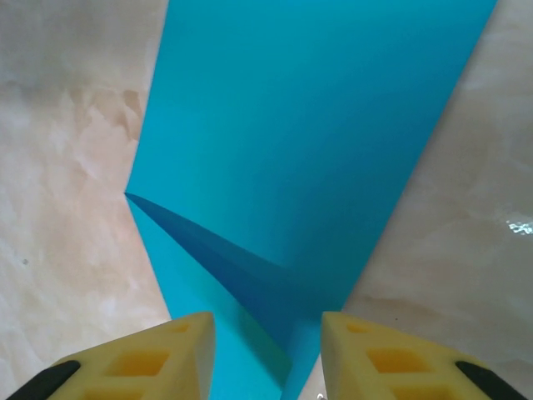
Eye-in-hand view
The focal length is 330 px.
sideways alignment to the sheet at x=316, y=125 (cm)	right 1.6
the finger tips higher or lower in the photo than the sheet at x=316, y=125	lower
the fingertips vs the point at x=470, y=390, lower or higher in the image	higher
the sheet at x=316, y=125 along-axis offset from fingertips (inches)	1.4
